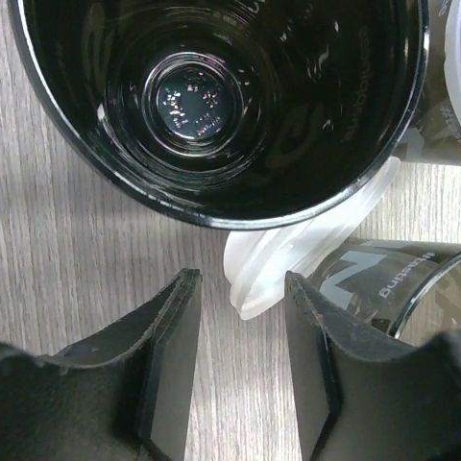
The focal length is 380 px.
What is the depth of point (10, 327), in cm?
16.9
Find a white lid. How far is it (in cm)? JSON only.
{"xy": [259, 258], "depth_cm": 17.8}
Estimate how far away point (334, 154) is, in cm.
10.8
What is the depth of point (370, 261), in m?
0.155
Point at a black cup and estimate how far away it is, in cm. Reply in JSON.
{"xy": [237, 114], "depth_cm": 17.1}
